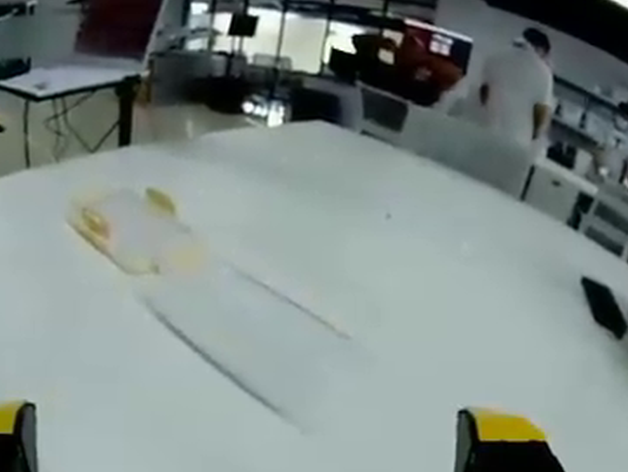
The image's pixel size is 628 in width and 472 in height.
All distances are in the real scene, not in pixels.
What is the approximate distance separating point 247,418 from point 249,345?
0.07m

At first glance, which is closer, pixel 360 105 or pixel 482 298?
pixel 482 298

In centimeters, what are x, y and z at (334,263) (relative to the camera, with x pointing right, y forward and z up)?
(2.5, 43.6, -3.3)

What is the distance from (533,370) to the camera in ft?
1.12

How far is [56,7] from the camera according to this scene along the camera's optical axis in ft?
11.93

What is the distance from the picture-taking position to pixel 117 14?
0.66 metres

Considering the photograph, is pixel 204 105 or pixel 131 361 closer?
pixel 131 361

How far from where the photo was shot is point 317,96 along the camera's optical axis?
4.51 m

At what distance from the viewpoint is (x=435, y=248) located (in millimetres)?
542

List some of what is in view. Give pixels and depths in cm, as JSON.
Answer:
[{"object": "sheet", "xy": [251, 331], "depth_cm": 30.6}, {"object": "container", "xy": [134, 227], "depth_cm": 40.3}]

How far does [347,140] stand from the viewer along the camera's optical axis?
3.569 feet

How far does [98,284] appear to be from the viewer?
305 millimetres

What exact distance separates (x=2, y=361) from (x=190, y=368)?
155 millimetres

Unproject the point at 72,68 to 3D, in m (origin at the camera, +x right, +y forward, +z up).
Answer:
(-0.547, 0.667, 0.410)

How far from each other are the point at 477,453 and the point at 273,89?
525.3 centimetres

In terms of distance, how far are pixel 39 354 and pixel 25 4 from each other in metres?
5.94

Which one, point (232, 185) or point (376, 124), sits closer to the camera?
point (232, 185)

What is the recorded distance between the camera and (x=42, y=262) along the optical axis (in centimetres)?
30.8
